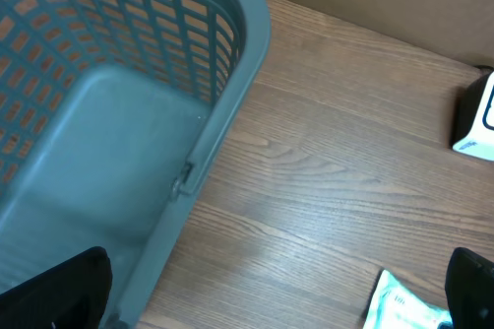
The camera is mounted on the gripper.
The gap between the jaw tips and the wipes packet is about 44.9 cm.
